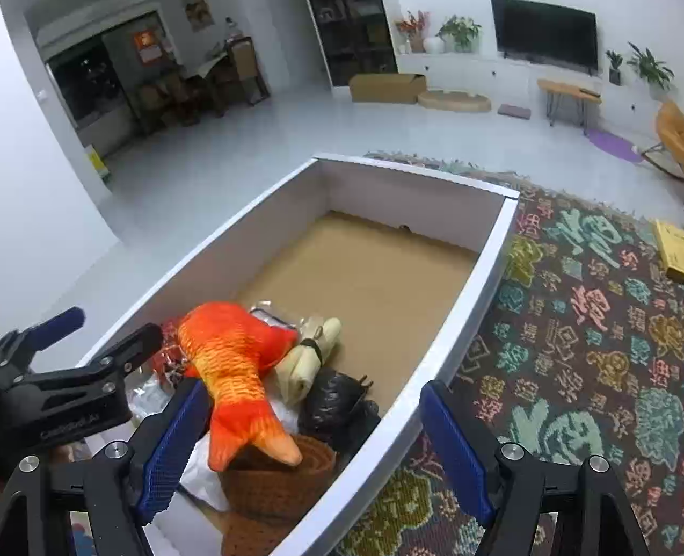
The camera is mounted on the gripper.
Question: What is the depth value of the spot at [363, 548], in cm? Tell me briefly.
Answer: The spot at [363, 548] sits 21 centimeters from the camera.

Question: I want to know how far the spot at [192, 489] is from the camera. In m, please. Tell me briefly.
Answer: Looking through the camera, the spot at [192, 489] is about 0.24 meters away.

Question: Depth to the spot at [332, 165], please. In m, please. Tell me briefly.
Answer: The distance between the lens and the spot at [332, 165] is 0.48 meters.

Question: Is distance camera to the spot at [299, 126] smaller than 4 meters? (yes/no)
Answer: yes

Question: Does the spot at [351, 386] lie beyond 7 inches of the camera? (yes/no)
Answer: yes

